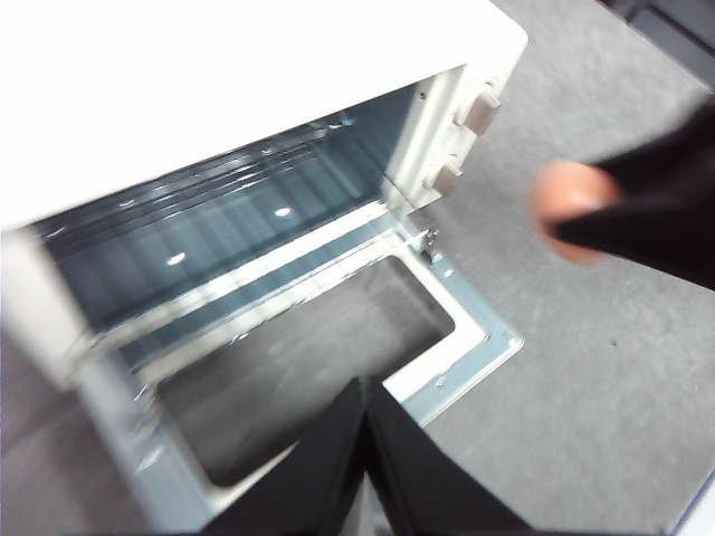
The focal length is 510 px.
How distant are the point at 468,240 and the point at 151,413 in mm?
329

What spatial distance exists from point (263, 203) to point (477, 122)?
200mm

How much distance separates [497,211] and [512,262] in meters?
0.07

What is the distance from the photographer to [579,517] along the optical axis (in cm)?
39.5

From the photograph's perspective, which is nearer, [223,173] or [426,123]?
[426,123]

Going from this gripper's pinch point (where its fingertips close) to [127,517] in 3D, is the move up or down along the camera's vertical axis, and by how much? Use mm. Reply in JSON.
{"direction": "down", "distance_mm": 132}

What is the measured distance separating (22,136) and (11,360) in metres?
0.21

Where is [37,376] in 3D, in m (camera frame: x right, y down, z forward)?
(-0.234, 0.077, 0.362)

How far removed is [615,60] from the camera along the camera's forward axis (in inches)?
30.15

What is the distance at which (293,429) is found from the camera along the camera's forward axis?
0.38 m

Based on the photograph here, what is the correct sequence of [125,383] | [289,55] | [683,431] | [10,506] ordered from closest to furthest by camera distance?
[289,55]
[10,506]
[125,383]
[683,431]

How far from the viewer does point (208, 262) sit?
0.42 m

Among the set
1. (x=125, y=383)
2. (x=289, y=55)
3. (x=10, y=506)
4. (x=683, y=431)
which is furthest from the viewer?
(x=683, y=431)

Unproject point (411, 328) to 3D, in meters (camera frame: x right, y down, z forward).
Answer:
(0.041, 0.054, 0.452)

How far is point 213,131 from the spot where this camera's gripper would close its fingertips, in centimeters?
17.7

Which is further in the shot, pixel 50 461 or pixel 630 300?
pixel 630 300

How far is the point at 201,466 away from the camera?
1.170ft

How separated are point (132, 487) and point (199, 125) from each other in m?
0.25

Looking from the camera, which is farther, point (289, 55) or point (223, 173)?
point (223, 173)

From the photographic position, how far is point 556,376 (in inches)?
17.99

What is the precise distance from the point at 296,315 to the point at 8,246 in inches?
9.59

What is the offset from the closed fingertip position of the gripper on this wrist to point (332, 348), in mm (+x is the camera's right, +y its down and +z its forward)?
(-29, 38, 301)

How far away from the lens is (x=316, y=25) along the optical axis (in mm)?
313

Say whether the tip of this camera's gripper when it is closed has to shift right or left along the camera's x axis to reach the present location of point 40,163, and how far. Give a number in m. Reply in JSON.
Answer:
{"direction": "left", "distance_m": 0.141}

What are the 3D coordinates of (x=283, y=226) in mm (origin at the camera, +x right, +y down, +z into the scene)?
(-74, -38, 452)

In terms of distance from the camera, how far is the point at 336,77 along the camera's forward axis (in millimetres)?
290

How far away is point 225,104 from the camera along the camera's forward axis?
10.29 inches
